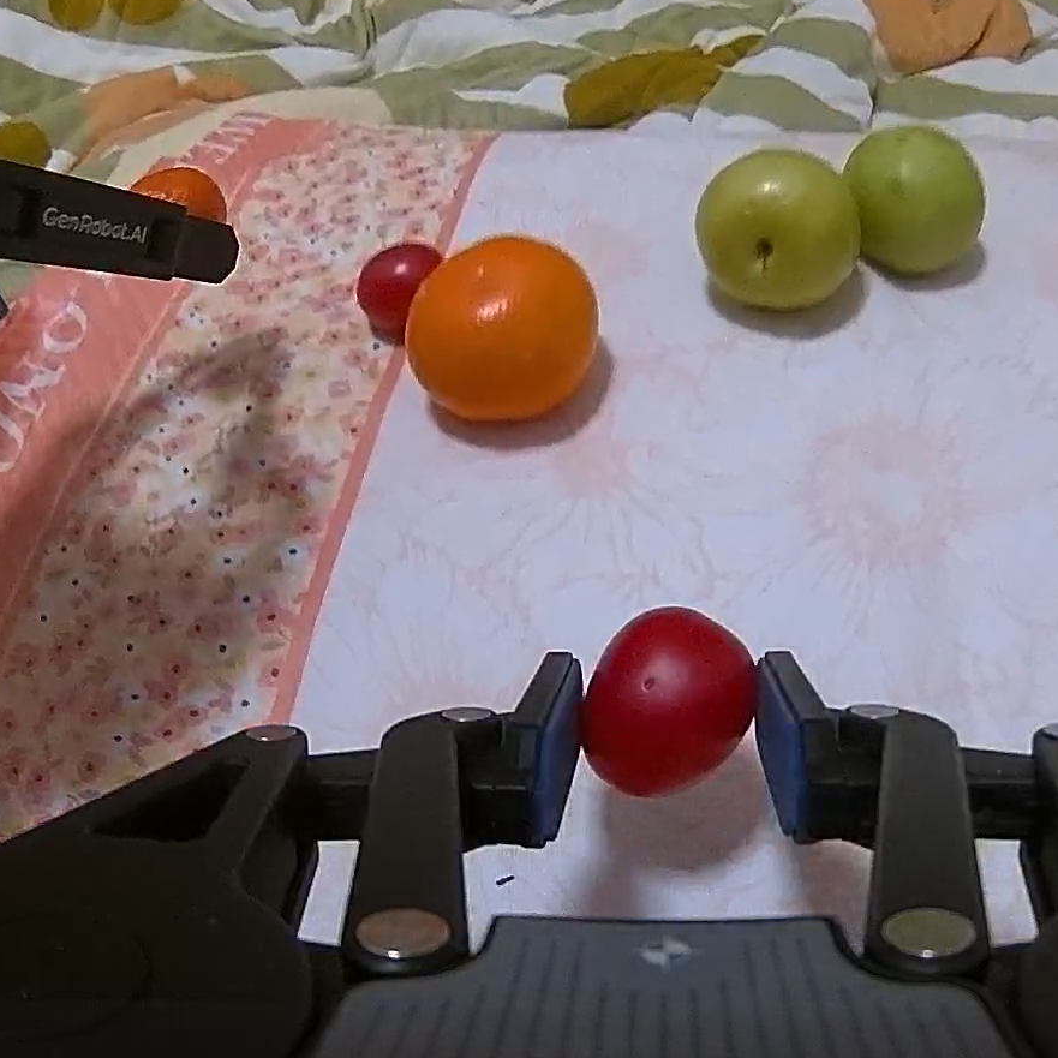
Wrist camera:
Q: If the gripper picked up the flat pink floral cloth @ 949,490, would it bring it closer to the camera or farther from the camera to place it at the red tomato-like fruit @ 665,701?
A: Closer.
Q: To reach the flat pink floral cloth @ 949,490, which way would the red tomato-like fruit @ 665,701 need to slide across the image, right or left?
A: Right.
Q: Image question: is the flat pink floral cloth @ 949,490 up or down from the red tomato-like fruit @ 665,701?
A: Up.
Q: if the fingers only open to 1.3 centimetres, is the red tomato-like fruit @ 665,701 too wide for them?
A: Yep.
